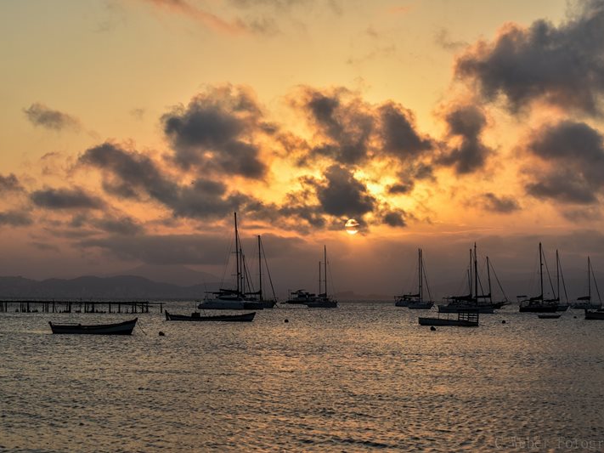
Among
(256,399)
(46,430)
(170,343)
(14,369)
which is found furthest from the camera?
(170,343)

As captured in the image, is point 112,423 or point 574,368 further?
point 574,368

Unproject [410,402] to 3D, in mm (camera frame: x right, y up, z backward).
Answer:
(6752, -10932, -39248)

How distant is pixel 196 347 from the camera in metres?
74.3

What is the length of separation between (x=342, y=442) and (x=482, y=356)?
42.9 metres

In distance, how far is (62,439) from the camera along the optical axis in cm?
2935

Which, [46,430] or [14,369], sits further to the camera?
[14,369]

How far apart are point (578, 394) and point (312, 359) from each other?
27.0 metres

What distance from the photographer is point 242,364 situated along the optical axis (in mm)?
58002

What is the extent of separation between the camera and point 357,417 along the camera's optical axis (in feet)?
113

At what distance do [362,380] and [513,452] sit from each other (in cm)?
2153

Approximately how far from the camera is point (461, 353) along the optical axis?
70.9 meters

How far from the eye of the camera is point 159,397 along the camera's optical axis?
131ft

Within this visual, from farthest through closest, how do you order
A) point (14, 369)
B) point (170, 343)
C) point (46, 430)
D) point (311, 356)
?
point (170, 343) > point (311, 356) > point (14, 369) > point (46, 430)

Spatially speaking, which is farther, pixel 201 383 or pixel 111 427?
pixel 201 383

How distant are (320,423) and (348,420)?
5.70 feet

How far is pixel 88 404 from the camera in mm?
37375

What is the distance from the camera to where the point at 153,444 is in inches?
1134

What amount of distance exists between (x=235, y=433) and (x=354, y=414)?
7.62 m

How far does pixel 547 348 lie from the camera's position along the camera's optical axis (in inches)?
3111

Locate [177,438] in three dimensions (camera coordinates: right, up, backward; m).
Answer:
(-5.93, -10.05, -29.95)

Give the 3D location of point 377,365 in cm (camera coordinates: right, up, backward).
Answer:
(707, -1296, -5906)

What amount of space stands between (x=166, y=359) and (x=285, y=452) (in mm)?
35247
